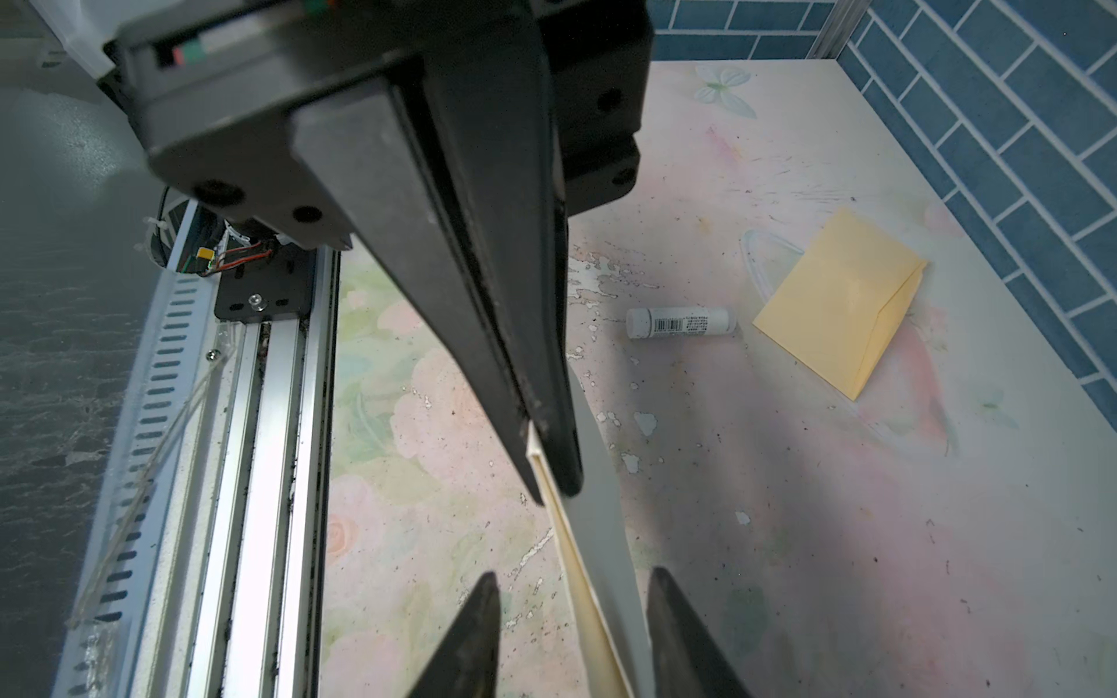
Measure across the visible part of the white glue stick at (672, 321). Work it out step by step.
Physical size ≈ 10.3 cm
Edge pixels: (626, 323), (735, 320)
Size in pixels = √((735 − 626)² + (323 − 320)²) = 109 px
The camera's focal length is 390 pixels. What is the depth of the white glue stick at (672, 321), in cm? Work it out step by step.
Distance = focal length × physical size / size in pixels = 390 × 10.3 / 109 = 36.9 cm
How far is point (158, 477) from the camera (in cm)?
28.0
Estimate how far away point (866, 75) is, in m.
0.607
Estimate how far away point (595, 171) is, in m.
0.114
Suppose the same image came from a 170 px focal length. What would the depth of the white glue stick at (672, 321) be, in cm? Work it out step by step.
Distance = focal length × physical size / size in pixels = 170 × 10.3 / 109 = 16.1 cm
